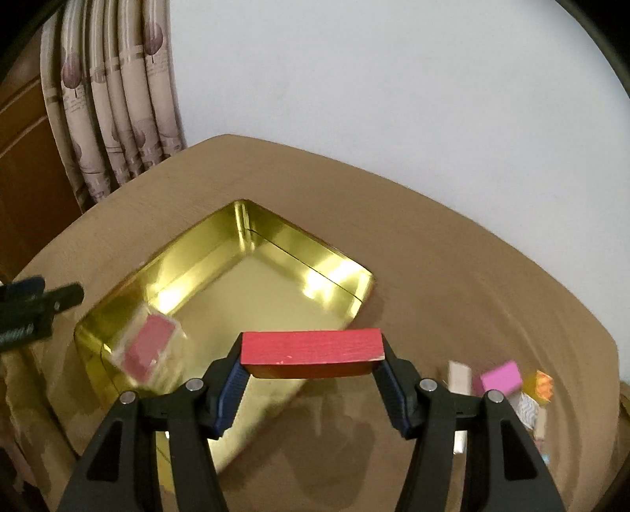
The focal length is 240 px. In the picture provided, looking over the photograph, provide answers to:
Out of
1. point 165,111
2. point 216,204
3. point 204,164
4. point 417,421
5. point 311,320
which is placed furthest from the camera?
point 165,111

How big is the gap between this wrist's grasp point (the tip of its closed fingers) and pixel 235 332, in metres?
0.101

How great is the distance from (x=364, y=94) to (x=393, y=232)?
256mm

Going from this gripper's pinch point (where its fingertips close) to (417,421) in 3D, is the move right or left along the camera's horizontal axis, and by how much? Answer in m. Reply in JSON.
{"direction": "right", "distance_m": 0.033}

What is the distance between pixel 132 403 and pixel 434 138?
447 mm

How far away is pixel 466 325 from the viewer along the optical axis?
215 mm

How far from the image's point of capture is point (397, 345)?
0.658 feet

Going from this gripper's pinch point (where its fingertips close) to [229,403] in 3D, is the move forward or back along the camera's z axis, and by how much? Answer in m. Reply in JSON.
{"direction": "back", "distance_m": 0.056}

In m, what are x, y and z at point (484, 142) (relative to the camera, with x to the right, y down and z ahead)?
(0.263, -0.195, 0.260)

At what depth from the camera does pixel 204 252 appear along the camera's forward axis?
25.4 centimetres

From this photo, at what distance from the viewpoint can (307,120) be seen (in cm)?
43.1

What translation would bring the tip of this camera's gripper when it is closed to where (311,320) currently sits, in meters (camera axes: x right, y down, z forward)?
(-0.003, 0.009, 0.084)

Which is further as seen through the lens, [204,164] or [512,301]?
[204,164]

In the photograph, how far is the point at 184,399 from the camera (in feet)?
0.212

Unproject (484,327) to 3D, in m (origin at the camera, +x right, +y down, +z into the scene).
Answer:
(0.189, 0.064, 0.212)

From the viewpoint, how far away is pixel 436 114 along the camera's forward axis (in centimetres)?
28.3

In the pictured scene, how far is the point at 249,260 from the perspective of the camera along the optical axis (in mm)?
251

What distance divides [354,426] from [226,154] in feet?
1.720

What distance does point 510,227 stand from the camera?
30.6 centimetres

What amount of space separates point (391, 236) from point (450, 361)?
0.171 metres

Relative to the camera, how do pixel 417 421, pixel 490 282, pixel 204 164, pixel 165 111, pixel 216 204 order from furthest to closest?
pixel 165 111 > pixel 204 164 > pixel 216 204 > pixel 490 282 > pixel 417 421

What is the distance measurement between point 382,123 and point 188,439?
45.3 cm

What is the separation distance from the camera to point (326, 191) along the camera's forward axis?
1.183 feet

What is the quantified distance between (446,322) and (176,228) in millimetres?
348

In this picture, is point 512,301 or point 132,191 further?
point 132,191

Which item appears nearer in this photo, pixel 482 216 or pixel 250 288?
pixel 250 288

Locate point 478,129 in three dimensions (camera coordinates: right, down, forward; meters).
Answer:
(0.251, -0.213, 0.255)
